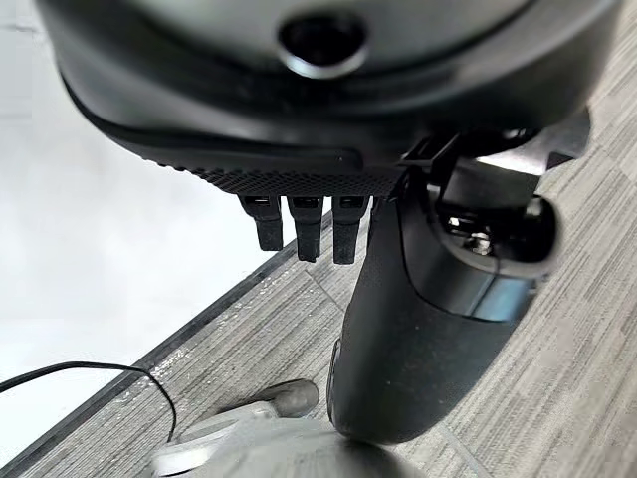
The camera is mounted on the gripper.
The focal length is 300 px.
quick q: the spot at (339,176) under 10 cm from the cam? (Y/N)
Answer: Y
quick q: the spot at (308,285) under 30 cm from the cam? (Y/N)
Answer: N
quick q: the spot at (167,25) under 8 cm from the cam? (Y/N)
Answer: Y
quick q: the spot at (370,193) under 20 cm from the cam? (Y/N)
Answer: Y
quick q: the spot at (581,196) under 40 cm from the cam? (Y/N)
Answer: N
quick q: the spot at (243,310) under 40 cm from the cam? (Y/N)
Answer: N
